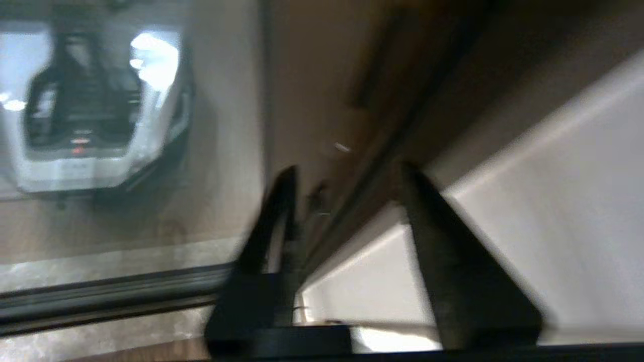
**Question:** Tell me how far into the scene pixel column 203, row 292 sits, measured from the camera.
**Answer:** approx. 99.0 centimetres

